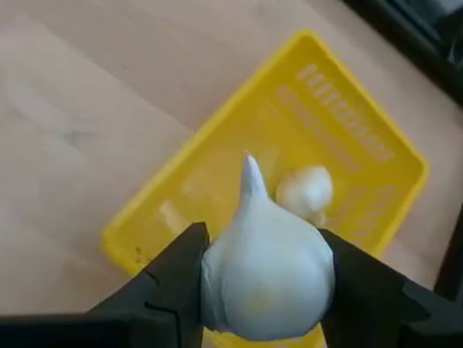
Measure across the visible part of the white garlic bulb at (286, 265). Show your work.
Real span ≈ 2.8 cm
Edges: (219, 237), (333, 285)
Span in the image = √((333 - 219)² + (285 - 237)²) = 124 px
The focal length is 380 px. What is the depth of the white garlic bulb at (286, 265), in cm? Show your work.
Distance = focal length × real span / span in the image = 380 × 2.8 / 124 = 8.6 cm
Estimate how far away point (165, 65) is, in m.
0.230
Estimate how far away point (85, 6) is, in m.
0.218
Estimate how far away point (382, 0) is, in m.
0.280
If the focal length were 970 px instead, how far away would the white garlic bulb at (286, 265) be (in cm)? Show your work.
Distance = focal length × real span / span in the image = 970 × 2.8 / 124 = 21.9 cm
